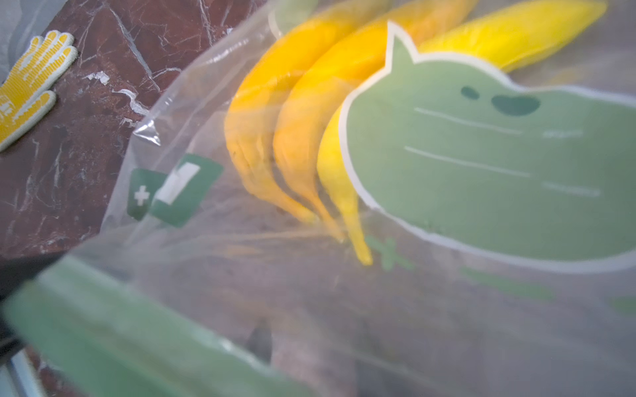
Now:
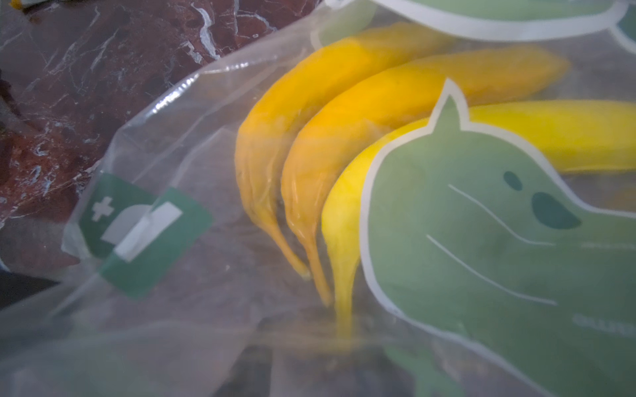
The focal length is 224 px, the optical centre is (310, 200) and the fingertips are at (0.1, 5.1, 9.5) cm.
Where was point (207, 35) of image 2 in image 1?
[137, 105]
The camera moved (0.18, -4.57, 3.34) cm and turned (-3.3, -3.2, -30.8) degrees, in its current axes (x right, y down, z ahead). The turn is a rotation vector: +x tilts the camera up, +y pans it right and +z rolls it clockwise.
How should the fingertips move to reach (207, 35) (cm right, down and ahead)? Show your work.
In image 1: (137, 105)
Lens distortion: small, but non-square pixels can throw off triangulation
Estimated depth ≈ 21.7 cm
Right of the camera ≈ -10.0 cm
Down from the camera ≈ -14.9 cm
From the fingertips = (right, down, depth) - fingertips = (-10.0, -14.9, 21.7) - (0.1, 5.1, 9.5) = (-10.1, -20.0, 12.2) cm
If I closed now, would that point be between the fingertips? no
